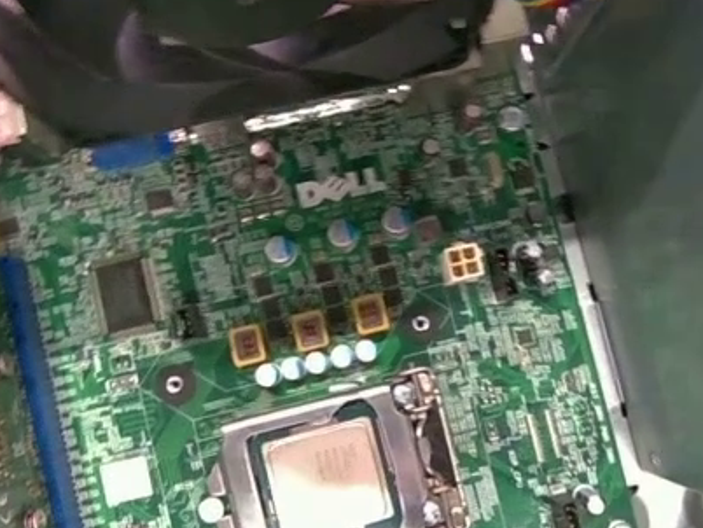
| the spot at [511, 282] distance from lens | 20.2 cm |
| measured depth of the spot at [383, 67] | 16.1 cm |
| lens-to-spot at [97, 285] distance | 20.8 cm |
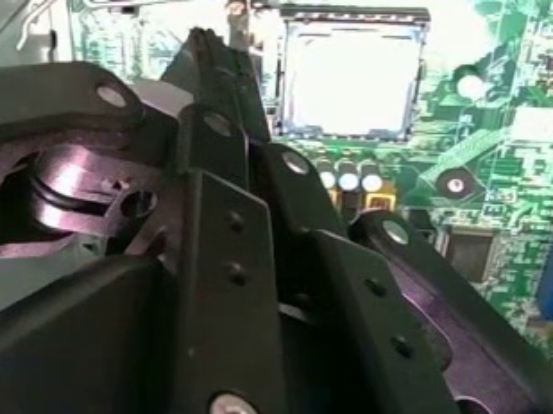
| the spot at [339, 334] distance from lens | 9.2 cm |
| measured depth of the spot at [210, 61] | 14.9 cm |
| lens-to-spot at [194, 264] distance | 8.3 cm |
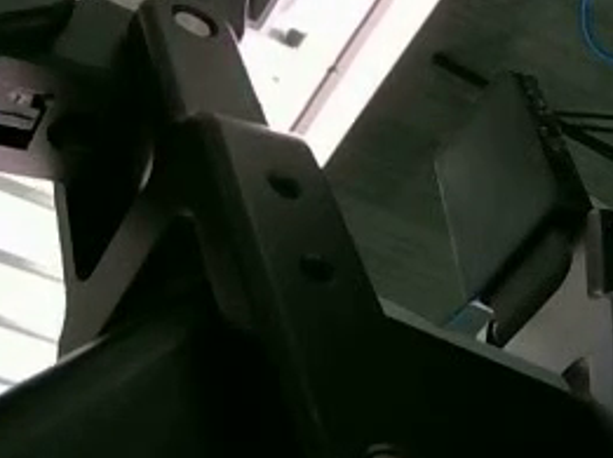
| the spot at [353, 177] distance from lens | 149.4 cm |
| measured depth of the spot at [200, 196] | 8.9 cm |
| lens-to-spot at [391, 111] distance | 141.1 cm |
